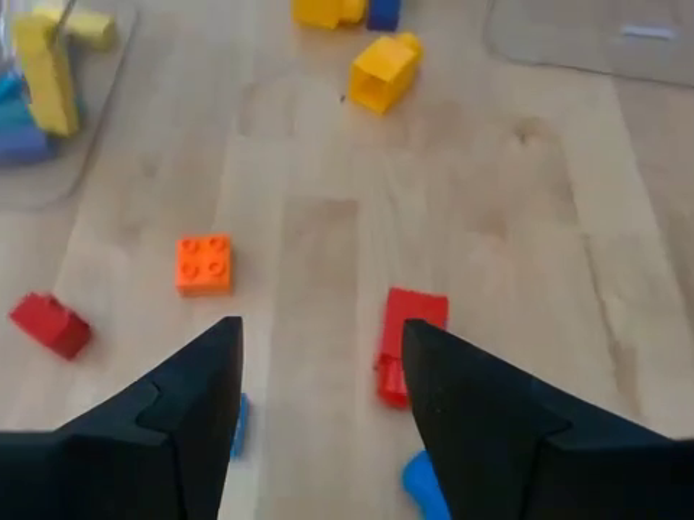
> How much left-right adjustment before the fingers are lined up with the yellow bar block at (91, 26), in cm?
16.1 left
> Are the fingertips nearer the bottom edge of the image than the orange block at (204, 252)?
Yes
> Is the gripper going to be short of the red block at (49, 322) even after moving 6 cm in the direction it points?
Yes
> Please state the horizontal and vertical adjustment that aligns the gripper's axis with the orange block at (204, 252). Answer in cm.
5.5 left, then 3.2 down
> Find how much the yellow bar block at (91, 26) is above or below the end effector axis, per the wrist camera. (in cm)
10.8 up
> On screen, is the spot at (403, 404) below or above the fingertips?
Below
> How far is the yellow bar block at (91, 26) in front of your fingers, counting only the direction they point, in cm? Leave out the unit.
31.6
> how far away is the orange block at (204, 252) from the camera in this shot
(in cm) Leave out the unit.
27.7
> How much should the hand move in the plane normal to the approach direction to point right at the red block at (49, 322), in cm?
13.4 left, then 5.9 down
